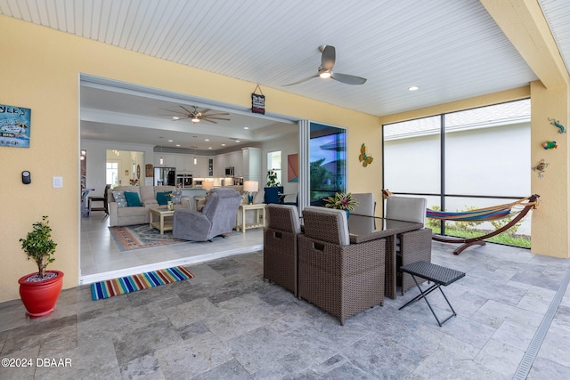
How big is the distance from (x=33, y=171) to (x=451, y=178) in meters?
6.74

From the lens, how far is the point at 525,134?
4.83m

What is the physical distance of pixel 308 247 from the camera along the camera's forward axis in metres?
2.54

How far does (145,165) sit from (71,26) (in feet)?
27.1

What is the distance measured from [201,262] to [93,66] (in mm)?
2769

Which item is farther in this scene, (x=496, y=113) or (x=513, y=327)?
(x=496, y=113)

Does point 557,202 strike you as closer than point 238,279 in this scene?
No

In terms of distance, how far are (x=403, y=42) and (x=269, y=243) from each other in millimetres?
2749

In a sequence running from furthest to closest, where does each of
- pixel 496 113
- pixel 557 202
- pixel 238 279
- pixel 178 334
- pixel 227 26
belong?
pixel 496 113, pixel 557 202, pixel 238 279, pixel 227 26, pixel 178 334

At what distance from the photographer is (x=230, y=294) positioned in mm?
2836

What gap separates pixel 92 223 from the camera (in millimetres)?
6957

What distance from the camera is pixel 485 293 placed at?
2.86m

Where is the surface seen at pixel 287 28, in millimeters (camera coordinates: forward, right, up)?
(2754, 23, 1656)

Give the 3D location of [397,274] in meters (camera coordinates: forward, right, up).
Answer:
(2.87, 1.21, -0.91)

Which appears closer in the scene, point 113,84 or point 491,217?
point 113,84

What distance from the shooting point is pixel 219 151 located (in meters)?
12.0

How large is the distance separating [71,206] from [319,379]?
3.03 meters

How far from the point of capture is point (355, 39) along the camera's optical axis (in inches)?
117

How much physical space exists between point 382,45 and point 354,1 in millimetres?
952

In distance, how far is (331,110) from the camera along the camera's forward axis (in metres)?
5.58

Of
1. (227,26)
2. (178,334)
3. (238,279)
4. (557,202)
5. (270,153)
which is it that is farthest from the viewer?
(270,153)

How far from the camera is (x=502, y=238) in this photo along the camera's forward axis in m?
5.66

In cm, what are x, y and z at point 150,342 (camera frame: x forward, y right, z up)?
(198, -100, -113)
